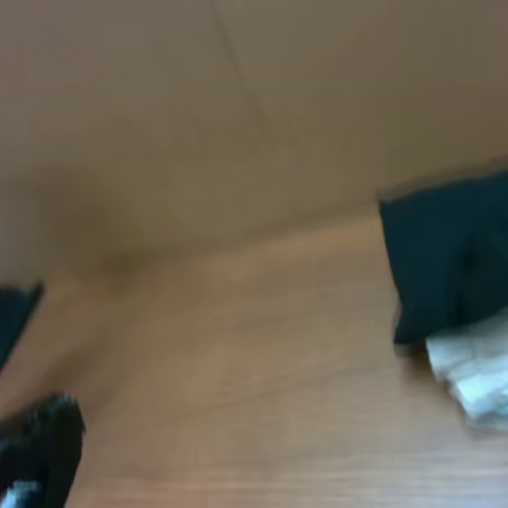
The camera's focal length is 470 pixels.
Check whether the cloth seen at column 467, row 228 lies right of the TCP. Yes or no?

Yes

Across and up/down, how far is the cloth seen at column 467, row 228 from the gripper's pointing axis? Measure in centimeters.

Go 16 centimetres to the right and 10 centimetres down.

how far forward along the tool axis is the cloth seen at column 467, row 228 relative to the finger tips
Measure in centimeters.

36 centimetres or so.

